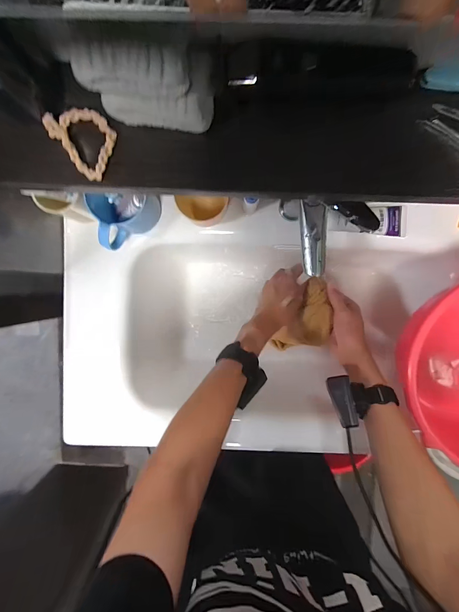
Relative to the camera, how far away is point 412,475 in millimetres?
353

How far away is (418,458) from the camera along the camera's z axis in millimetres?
363

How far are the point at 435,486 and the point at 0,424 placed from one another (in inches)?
66.44

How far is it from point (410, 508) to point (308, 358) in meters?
0.300

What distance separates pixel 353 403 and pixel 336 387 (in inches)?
1.20

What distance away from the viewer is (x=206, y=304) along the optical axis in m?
0.658

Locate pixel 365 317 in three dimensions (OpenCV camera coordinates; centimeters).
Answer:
(30.2, 2.7, 65.2)

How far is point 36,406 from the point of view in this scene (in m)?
1.388

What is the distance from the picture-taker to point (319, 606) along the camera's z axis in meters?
0.256

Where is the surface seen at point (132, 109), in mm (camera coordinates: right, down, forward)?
(-76, -154, 230)

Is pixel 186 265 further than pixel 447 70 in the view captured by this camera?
Yes

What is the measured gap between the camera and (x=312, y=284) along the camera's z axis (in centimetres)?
51.0

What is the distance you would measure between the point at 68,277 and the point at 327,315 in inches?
18.16

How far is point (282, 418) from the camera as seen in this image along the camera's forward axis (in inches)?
22.25

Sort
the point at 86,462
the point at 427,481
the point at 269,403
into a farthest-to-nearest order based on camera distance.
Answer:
the point at 86,462 > the point at 269,403 > the point at 427,481

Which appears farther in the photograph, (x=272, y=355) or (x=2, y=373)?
(x=2, y=373)

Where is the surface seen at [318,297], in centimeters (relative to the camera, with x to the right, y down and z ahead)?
(15.4, -1.5, 50.5)

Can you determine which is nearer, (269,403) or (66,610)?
(269,403)

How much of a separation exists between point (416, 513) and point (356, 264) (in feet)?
1.521

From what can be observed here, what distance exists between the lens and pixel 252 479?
0.476 m

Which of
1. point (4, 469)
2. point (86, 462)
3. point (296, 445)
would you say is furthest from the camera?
point (4, 469)

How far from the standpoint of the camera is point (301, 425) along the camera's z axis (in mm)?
551

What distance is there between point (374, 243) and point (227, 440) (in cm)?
49.1
